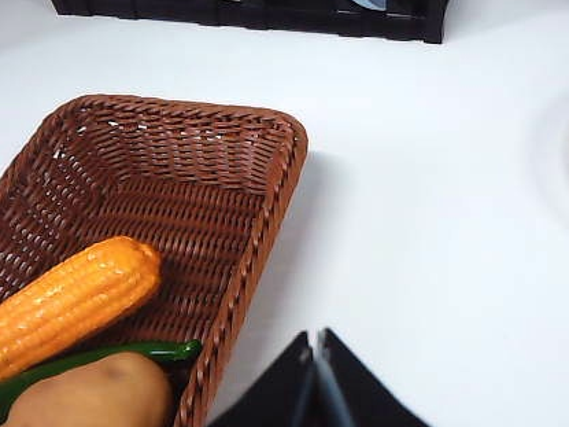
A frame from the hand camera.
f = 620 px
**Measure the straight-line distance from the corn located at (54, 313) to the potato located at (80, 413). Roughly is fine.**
76 millimetres

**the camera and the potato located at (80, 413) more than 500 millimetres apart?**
no

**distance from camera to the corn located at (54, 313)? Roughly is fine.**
348 millimetres

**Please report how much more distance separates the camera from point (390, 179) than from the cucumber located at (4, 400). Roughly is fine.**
139 millimetres

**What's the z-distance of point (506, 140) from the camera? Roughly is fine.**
462 millimetres

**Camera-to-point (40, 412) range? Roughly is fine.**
293 millimetres

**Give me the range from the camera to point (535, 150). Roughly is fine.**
451 millimetres

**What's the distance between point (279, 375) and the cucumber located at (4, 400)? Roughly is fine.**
262 millimetres

